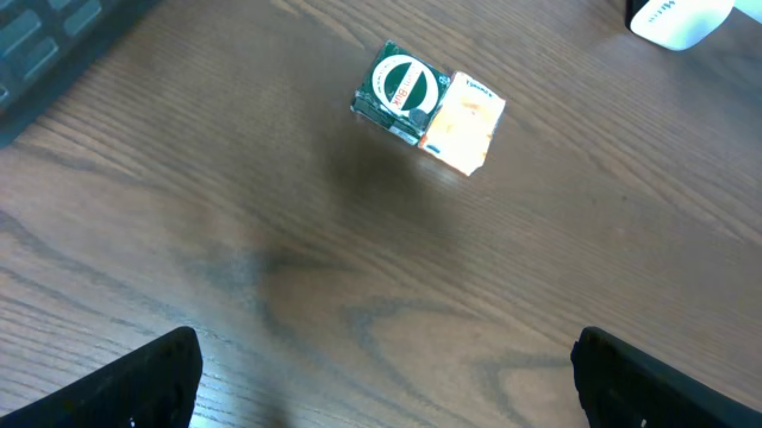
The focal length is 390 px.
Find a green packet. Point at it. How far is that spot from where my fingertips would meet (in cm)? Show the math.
Where the fingertips would meet: at (379, 351), depth ~ 9.5 cm
Green packet: at (400, 90), depth ~ 30.6 cm
Forward = object depth - fingertip depth = 30.6 - 9.5 = 21.1 cm
Right of the fingertips ~ 1.4 cm
Down from the fingertips ~ -13.2 cm
Total distance = sqrt(forward**2 + right**2 + down**2) = sqrt(21.1**2 + 1.4**2 + (-13.2)**2) = 24.9 cm
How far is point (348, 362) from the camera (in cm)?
27.0
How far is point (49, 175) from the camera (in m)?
0.243
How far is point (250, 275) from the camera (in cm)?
26.4
